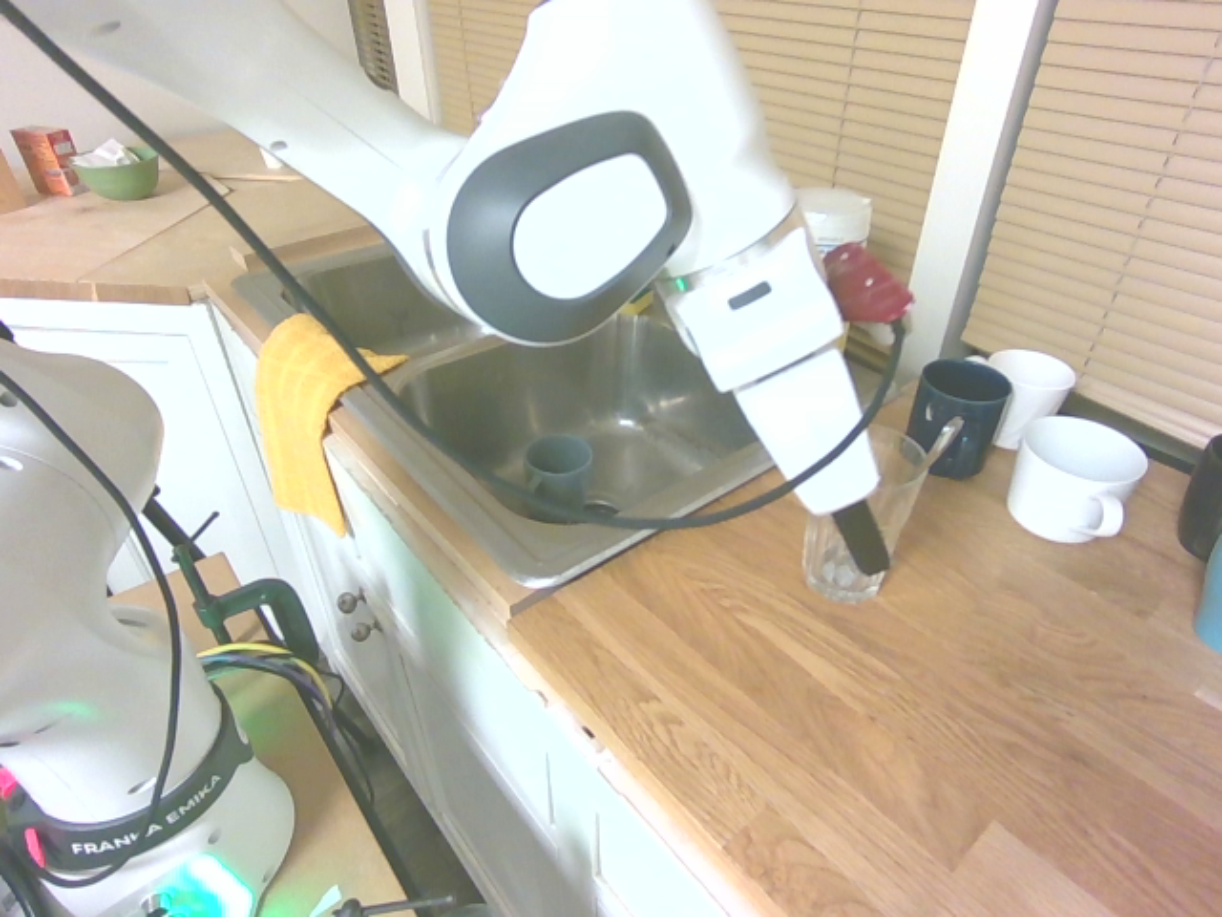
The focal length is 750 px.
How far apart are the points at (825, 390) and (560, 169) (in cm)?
15.0
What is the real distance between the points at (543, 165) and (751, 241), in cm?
11.5
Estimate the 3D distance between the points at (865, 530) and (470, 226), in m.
0.272
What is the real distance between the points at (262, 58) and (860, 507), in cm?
36.6
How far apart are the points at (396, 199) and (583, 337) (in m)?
0.138
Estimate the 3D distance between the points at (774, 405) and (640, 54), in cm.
16.0
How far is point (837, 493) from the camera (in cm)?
35.7
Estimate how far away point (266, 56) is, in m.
0.337
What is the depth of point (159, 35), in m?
0.287
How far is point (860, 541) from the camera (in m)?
0.431
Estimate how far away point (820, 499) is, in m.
0.359
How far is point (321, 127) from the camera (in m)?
0.359
